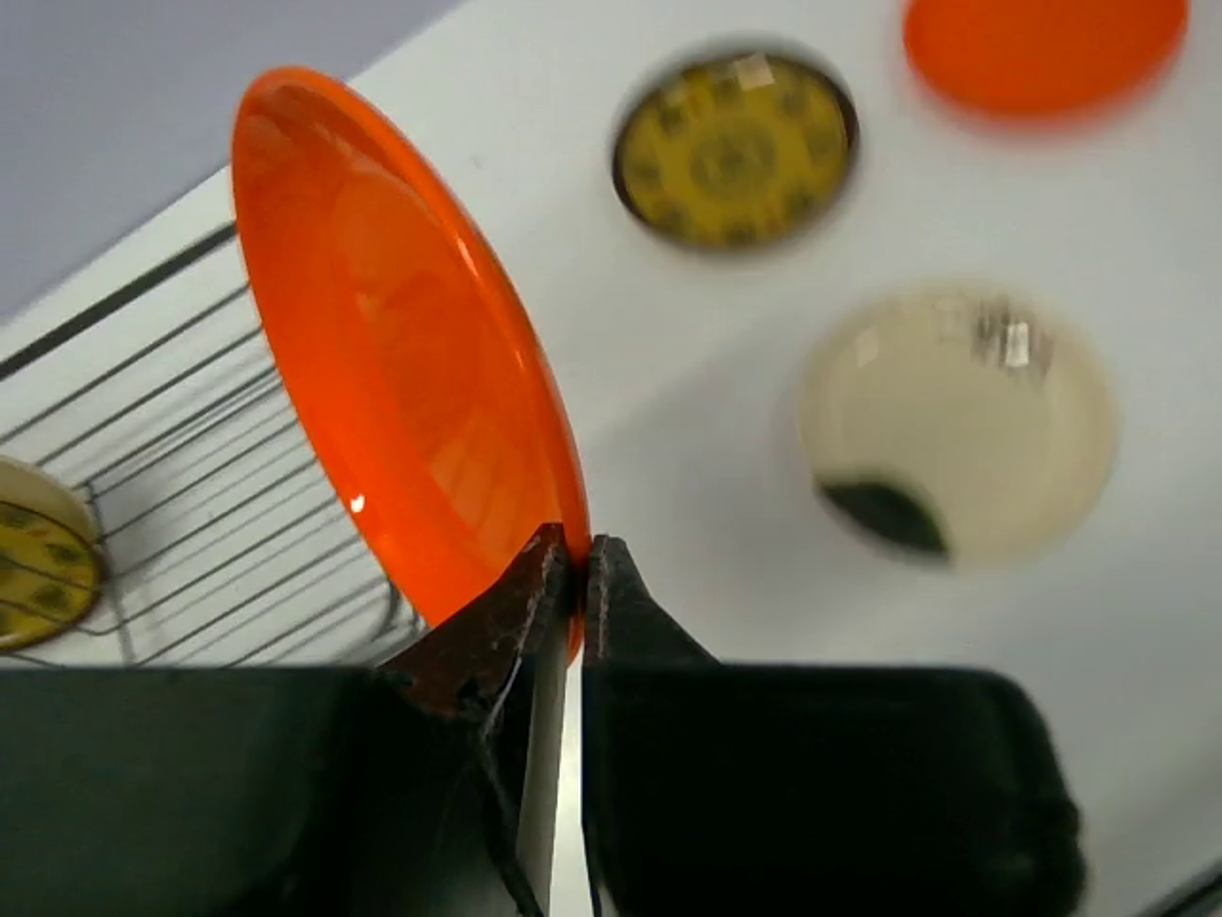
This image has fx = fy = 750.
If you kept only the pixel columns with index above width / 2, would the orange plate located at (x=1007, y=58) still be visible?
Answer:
yes
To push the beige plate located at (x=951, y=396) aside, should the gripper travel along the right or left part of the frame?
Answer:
right
